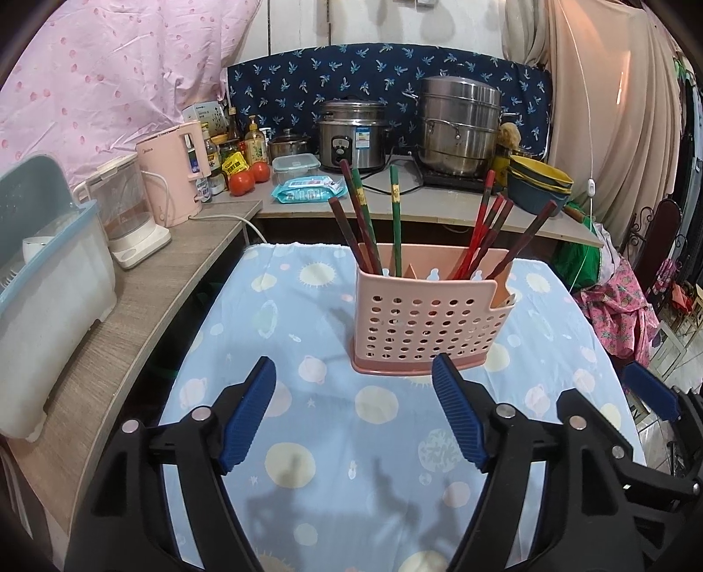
1. Where along the depth axis is the steel steamer at (459, 126), counting from the camera, in centimetres? A rough figure will do.
65 cm
2. Distance of the blue spotted tablecloth at (308, 418) relative to the rice cooker at (354, 132), in centimetres? A rough figure will do.
81 cm
3. I need the actual distance from the pink kettle at (172, 172) to the wooden counter at (145, 291), not the on-screen one. Measure in centimetres. A rough figure will do.
32 cm
